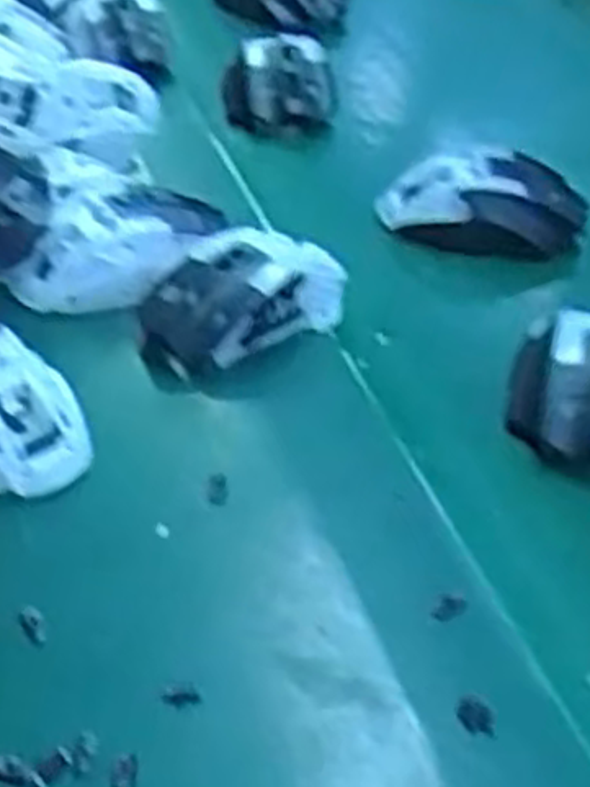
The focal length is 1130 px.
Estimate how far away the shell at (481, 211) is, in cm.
64.4
